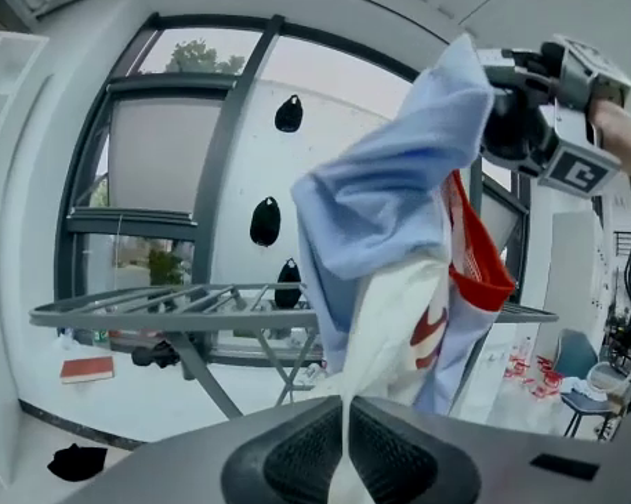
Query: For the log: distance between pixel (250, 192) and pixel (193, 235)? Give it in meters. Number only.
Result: 0.360
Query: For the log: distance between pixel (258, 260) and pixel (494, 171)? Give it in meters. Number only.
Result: 2.291
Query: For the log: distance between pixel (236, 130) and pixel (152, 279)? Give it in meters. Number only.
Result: 0.945
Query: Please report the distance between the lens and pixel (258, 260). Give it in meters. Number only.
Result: 1.110
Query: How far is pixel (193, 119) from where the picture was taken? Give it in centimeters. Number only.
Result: 109.4
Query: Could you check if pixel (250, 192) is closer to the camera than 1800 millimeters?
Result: Yes
